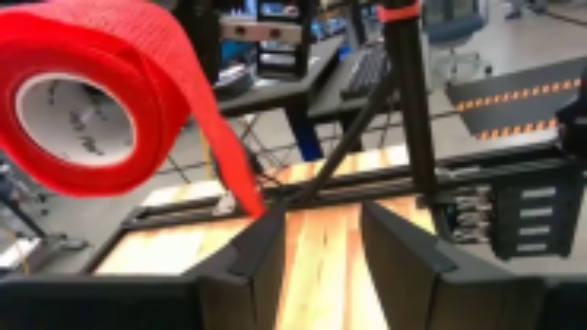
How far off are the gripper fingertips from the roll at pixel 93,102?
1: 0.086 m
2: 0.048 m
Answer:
1
